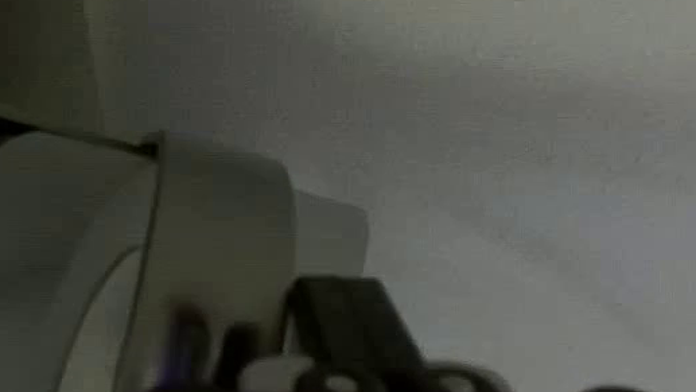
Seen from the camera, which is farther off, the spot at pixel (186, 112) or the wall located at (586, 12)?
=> spot at pixel (186, 112)
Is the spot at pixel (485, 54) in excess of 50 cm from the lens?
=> Yep.
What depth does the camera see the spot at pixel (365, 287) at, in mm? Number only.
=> 167
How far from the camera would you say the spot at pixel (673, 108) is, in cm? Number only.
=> 64.7
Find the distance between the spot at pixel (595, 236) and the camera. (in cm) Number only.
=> 71.5
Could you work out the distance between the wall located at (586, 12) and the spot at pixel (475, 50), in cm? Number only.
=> 7.4
